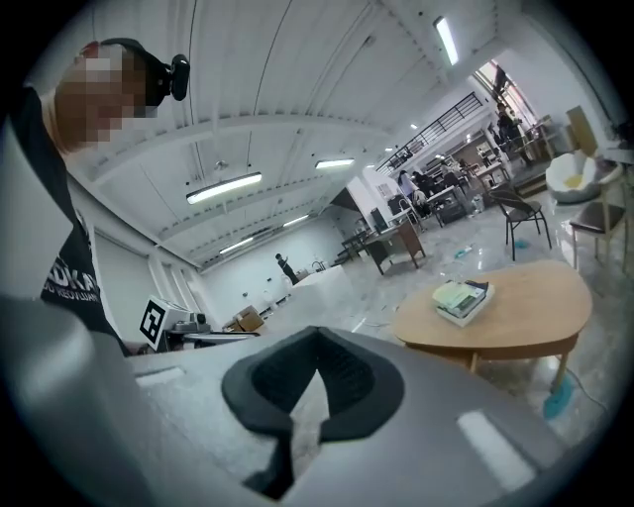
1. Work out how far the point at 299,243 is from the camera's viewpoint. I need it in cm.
507.0
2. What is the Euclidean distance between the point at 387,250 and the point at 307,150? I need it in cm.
258.7
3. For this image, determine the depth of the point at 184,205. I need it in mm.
2056
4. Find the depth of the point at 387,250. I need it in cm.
282.2
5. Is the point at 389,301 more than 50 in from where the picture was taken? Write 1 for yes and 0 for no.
1
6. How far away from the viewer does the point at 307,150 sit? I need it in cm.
267.0
